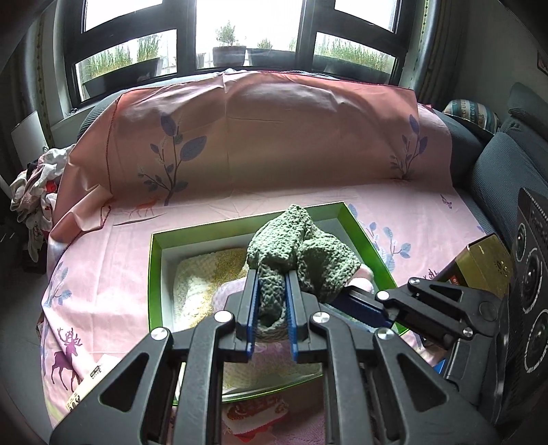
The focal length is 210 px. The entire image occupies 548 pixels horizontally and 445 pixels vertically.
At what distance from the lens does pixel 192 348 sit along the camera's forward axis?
59 mm

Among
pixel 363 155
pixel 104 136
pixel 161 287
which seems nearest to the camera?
pixel 161 287

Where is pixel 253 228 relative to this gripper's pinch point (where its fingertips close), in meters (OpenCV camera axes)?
(-0.028, -0.029, 0.150)

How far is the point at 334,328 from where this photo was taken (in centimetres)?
7.2

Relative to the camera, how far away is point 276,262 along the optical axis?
0.372 feet

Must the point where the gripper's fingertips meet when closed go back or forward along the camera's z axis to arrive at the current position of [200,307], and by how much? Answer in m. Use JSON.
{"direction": "forward", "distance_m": 0.086}

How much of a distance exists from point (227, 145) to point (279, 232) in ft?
1.061

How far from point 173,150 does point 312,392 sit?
0.463 metres

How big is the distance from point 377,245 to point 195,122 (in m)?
0.411

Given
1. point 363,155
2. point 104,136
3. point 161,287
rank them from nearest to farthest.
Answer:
point 161,287 → point 104,136 → point 363,155

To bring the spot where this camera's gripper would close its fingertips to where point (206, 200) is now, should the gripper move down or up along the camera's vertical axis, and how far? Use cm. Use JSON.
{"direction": "up", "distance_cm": 7.9}

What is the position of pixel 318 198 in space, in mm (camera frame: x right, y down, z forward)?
(86, -51, 412)

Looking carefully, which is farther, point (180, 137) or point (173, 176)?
point (173, 176)

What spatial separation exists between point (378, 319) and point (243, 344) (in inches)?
3.18

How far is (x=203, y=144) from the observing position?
0.379m

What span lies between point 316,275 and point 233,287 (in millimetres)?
72

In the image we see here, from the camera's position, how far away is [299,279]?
0.114 m

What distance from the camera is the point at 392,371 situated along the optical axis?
0.047 m

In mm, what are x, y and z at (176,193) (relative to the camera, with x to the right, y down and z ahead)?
(-204, -64, 398)

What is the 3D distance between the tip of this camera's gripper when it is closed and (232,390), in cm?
12.1

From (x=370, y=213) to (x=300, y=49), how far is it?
3.044 ft

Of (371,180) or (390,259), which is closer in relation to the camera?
(390,259)

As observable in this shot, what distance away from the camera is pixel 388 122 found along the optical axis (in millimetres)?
435

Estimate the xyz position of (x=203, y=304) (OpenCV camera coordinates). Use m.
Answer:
(-0.083, 0.093, 0.220)

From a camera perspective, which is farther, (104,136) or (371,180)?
(371,180)

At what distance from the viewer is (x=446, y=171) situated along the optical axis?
0.530 metres

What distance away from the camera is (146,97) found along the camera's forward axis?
0.327m
